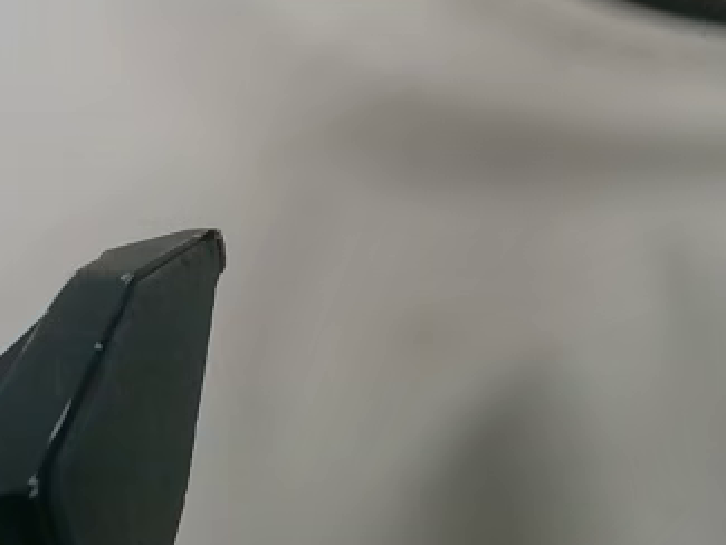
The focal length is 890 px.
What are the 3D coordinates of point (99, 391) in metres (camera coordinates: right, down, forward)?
(-0.020, 0.009, 0.069)

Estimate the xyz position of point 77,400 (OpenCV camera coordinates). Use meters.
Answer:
(-0.021, 0.009, 0.067)

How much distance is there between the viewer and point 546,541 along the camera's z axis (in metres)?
0.11

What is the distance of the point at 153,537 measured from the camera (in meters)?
0.08

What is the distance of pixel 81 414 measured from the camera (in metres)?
0.07

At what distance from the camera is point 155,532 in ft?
0.26

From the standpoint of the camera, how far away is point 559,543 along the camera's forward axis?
113 millimetres

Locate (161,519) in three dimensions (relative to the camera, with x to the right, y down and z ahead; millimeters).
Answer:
(-18, 22, 81)

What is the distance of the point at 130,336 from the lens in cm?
7.5

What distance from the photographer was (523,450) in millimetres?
121

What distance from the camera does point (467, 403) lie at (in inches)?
5.07

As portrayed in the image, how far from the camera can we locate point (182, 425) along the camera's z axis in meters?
0.09
